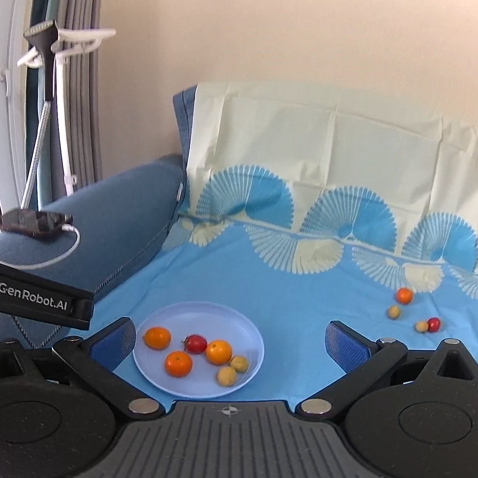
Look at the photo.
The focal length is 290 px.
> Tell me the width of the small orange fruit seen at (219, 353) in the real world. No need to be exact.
roughly 39 millimetres
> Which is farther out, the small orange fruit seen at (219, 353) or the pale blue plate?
the pale blue plate
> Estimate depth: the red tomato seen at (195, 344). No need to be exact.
roughly 414 millimetres
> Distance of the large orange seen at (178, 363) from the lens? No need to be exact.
roughly 372 millimetres
